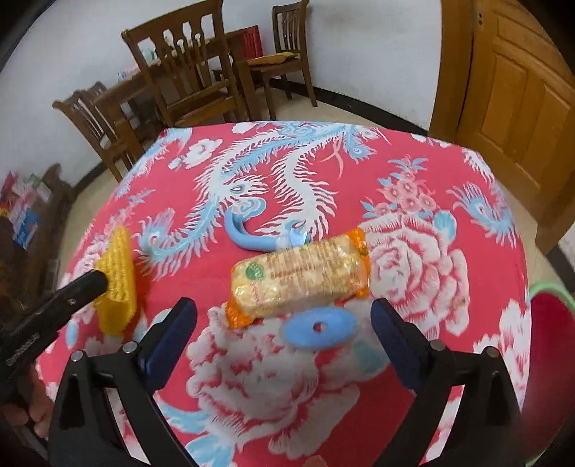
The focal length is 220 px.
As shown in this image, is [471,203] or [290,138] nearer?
[471,203]

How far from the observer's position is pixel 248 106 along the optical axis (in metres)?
1.122

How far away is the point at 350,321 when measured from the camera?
0.134 m

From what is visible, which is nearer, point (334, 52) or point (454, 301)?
point (454, 301)

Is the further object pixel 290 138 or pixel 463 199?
pixel 290 138

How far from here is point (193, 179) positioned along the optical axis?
25.6 cm

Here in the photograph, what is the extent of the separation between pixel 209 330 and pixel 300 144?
232 millimetres

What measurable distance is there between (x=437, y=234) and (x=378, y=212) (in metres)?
0.058

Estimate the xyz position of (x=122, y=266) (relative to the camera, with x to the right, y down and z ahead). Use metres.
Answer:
(-0.135, 0.024, 0.145)

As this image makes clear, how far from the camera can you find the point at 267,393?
0.383ft

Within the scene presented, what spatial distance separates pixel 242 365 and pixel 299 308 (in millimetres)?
56

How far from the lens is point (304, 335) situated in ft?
0.438

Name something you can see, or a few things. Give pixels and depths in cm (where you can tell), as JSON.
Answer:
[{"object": "snack packet", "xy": [300, 275], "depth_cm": 14.0}, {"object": "red floral tablecloth", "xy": [252, 377], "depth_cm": 12.4}, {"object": "door", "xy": [518, 108]}, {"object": "blue disc", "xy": [320, 329], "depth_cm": 13.7}]

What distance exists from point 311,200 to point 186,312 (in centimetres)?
14.7

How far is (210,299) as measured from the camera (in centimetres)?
16.2

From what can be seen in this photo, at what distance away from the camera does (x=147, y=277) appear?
0.598 ft

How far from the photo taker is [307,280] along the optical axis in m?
0.138

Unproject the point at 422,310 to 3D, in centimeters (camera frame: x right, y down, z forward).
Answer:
(9.7, 5.2, 13.0)
